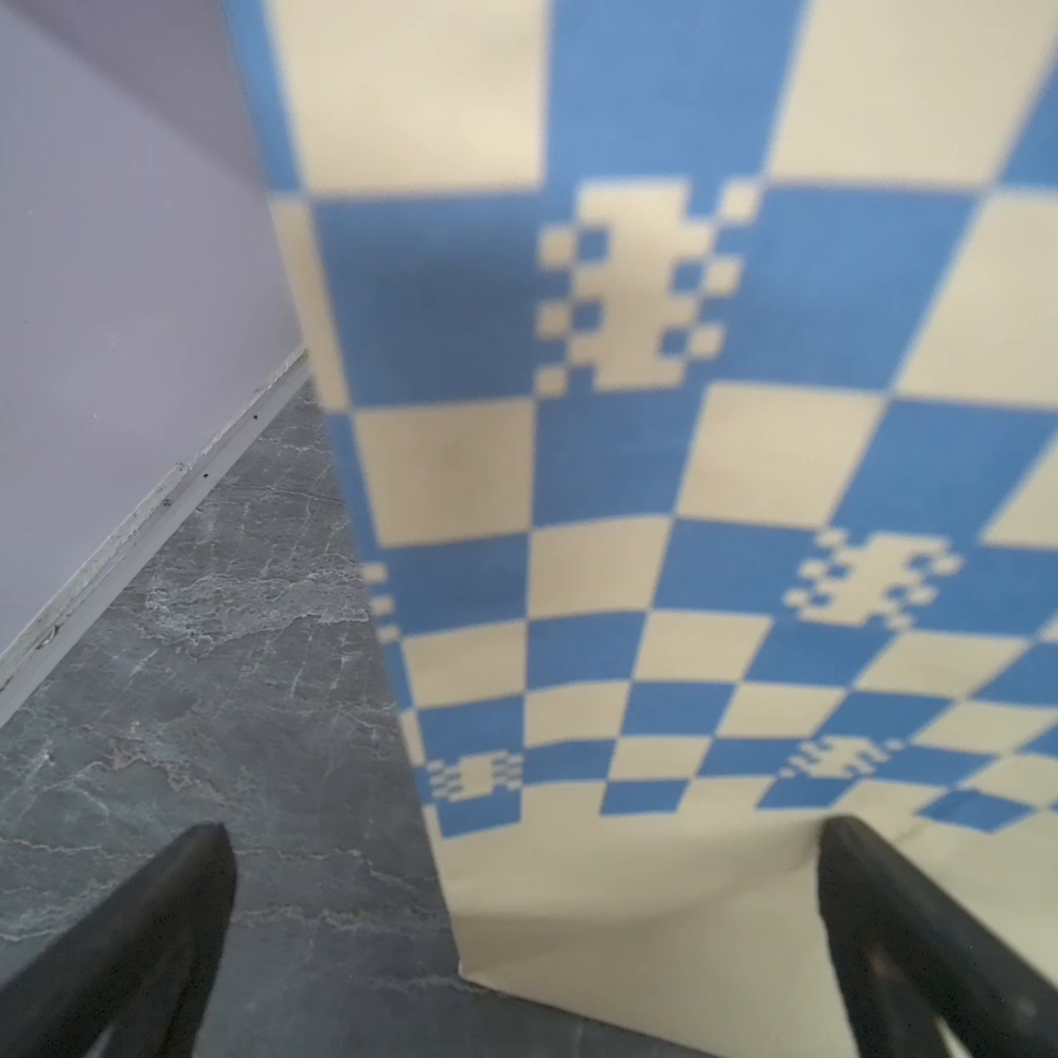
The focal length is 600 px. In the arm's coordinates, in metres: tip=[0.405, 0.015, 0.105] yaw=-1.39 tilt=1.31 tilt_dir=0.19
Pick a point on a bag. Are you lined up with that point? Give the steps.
Bag: at (846, 413)
Where the gripper would land if lowered vertically: (508, 866)
Error right in the picture ≈ 0.027 m
Error up in the picture ≈ 0.002 m
Picture right, in the arm's axes = (cos(yaw), sin(yaw)) = (cos(-1.39), sin(-1.39)) = (0.180, -0.984)
Picture up, in the arm's axes = (-sin(yaw), cos(yaw)) = (0.984, 0.180)
Move = error right × picture right + error up × picture up = 0.027 × (0.180, -0.984) + 0.002 × (0.984, 0.180) = (0.007, -0.026) m
New position = tip + move = (0.405, 0.015) + (0.007, -0.026) = (0.412, -0.011) m
Length of the move = √(0.007² + (-0.026)²) = 0.027 m
Lined up (within 0.02 m)? 0.027 ≥ 0.02, so no
